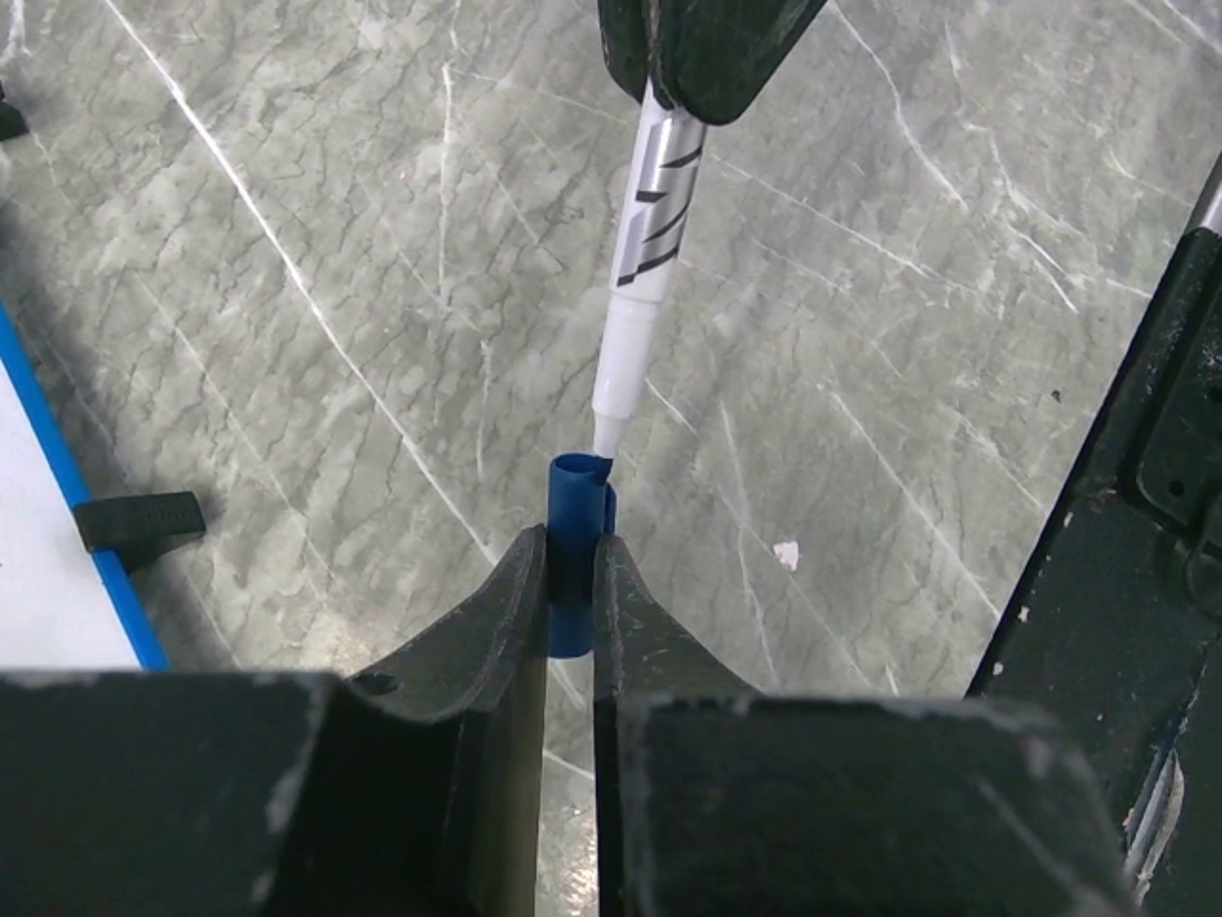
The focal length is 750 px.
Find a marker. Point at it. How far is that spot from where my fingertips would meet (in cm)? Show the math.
Where the fingertips would meet: at (578, 552), depth: about 14.9 cm
Marker: at (669, 151), depth: about 10.7 cm
Forward = object depth - fingertip depth = 10.7 - 14.9 = -4.2 cm
Right of the fingertips: about 1.5 cm
Down from the fingertips: about -6.2 cm
Distance = sqrt(forward^2 + right^2 + down^2) = sqrt((-4.2)^2 + 1.5^2 + (-6.2)^2) = 7.6 cm
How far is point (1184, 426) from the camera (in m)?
0.259
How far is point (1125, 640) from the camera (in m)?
0.246
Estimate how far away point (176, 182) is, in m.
0.246
